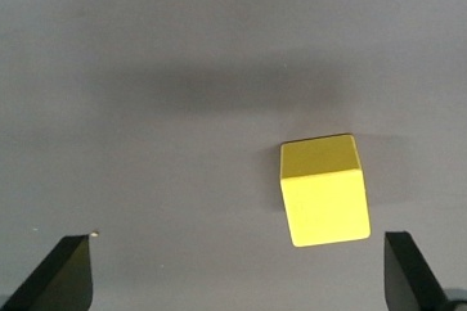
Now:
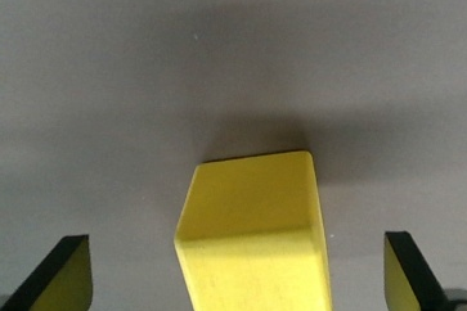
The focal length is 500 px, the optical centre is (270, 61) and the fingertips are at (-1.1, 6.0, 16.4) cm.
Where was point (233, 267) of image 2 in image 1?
[312, 195]
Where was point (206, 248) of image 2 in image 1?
[297, 182]
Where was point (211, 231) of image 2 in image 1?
[298, 173]
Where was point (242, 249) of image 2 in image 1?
[317, 181]
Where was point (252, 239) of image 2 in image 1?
[322, 175]
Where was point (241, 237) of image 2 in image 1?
[315, 174]
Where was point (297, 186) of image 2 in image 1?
[347, 151]
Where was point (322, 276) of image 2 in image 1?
[363, 199]
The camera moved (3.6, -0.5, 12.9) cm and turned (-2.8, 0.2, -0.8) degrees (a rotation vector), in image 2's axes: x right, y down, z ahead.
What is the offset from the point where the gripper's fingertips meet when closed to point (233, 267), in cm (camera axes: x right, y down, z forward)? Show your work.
Match in image 1: (312, 195)
Lens distortion: small
Corrected for the turn = (312, 195) rotated by (2.8, -0.2, 0.8) degrees = (308, 170)
Shift in y = 170 - 267 = -97 px
Pixels from centre = 170 - 61 = 109 px
Depth = (focal length * move down - pixels from centre * move ahead) / shift = (500 * (-0.5) - 109 * 12.9) / (-97) = (-250 - 1406.1) / (-97) = -1656.1 / (-97) = 17.1 cm
Right of the camera = (x - centre x) * depth / focal length = (233 - 270) * 17.1 / 500 = -1.3 cm
Down from the camera = (y - centre y) * depth / focal length = (267 - 61) * 17.1 / 500 = 7.0 cm
From the fingertips = (right, down, depth) - fingertips = (-1.3, 7.0, 17.1) - (-1.1, 6.0, 16.4) = (-0.2, 1.0, 0.7) cm
If I closed now, would that point be between the fingertips? maybe
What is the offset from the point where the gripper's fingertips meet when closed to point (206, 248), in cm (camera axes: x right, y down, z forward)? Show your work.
Match in image 1: (297, 182)
Lens distortion: small
Corrected for the turn = (297, 182) rotated by (2.8, -0.2, 0.8) degrees = (293, 157)
Shift in y = 157 - 248 = -91 px
Pixels from centre = 157 - 61 = 96 px
Depth = (focal length * move down - pixels from centre * move ahead) / shift = (500 * (-0.5) - 96 * 12.9) / (-91) = (-250 - 1238.4) / (-91) = -1488.4 / (-91) = 16.4 cm
Right of the camera = (x - centre x) * depth / focal length = (206 - 270) * 16.4 / 500 = -2.1 cm
Down from the camera = (y - centre y) * depth / focal length = (248 - 61) * 16.4 / 500 = 6.1 cm
From the fingertips = (right, down, depth) - fingertips = (-2.1, 6.1, 16.4) - (-1.1, 6.0, 16.4) = (-1.0, 0.1, 0.0) cm
If I closed now, would that point be between the fingertips? yes
